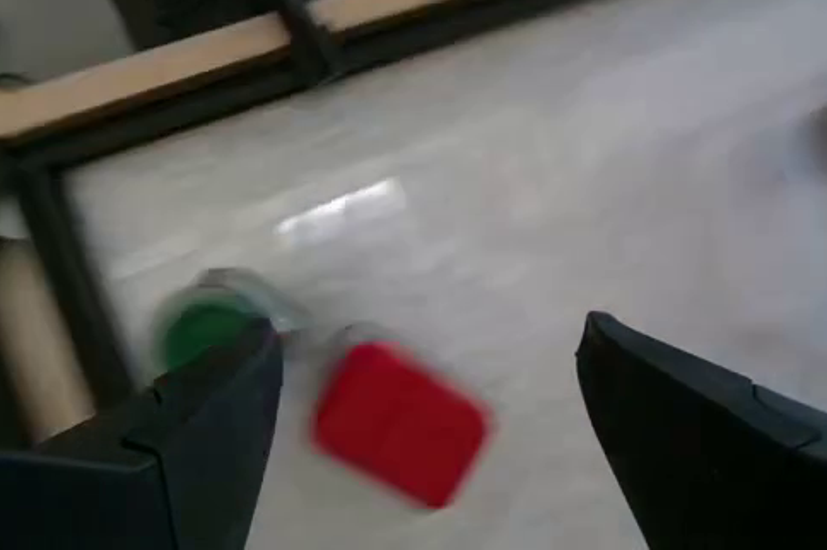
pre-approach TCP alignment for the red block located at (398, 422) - left by 0.2 cm and down by 8.3 cm
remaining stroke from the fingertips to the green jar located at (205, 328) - 6.4 cm
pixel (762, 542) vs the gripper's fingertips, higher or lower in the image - lower
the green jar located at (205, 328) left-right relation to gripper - left
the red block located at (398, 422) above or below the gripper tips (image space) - below
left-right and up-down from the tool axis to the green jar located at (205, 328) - left by 6.6 cm and down by 3.0 cm
